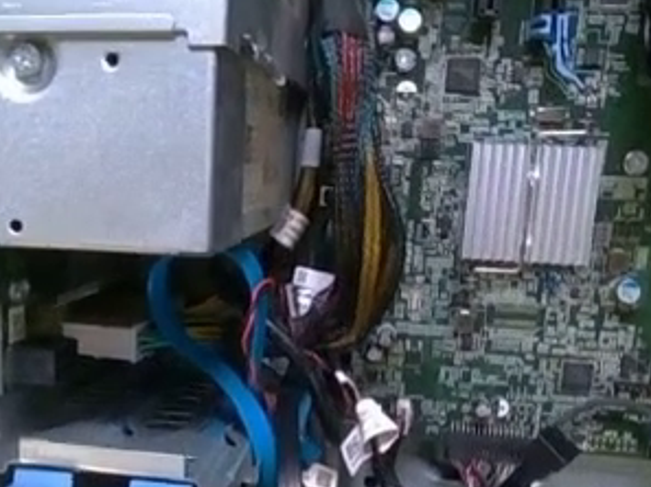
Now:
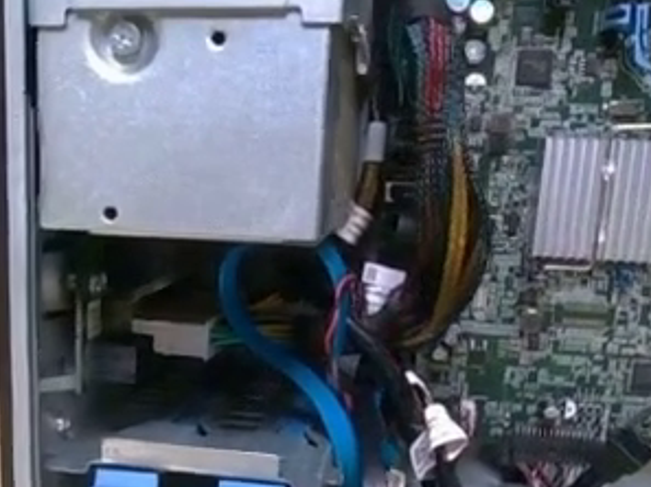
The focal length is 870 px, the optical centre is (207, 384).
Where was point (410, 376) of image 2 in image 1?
[340, 376]
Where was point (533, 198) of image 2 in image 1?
[463, 202]
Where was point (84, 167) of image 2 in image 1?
out of view
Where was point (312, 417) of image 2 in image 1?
[233, 417]
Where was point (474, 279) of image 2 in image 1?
[393, 282]
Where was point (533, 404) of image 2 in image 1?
[467, 403]
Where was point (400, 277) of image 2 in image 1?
[328, 280]
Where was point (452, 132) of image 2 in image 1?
[364, 142]
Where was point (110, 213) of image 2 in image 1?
[16, 226]
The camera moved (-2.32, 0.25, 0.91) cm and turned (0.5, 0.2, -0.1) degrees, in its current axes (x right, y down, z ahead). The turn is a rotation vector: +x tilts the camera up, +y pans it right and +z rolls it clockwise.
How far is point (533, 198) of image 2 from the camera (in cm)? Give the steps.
Same point in image 1: (463, 202)
Lens distortion: small
Without the rotation = (463, 202) rotated by (-0.5, -0.2, 0.1) degrees = (460, 211)
Disparity in x = 460 - 533 = -73 px
Pixels from centre = 460 - 207 = 253 px
Depth = (focal length * move right - pixels from centre * move ahead) / disparity = (870 * (-2.32) - 253 * 0.91) / (-73) = (-2018.4 - 230.23) / (-73) = -2248.63 / (-73) = 30.8 cm
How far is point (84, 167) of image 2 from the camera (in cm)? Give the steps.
Same point in image 1: out of view, so can't triangulate
Depth by eye: about 18.8 cm
